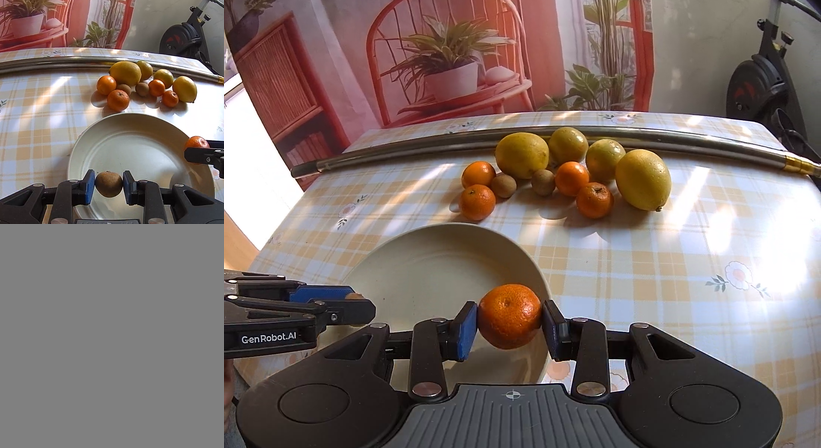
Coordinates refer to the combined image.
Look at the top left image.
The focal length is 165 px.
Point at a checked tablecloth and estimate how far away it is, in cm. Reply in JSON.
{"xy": [1, 129], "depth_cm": 21.5}
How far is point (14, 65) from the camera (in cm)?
29.0
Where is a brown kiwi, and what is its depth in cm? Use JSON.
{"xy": [108, 184], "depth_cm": 13.6}
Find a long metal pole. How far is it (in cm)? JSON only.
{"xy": [23, 65], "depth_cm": 29.7}
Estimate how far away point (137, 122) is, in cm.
24.7
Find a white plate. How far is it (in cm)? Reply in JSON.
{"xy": [133, 135], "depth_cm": 24.5}
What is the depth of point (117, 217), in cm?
17.0
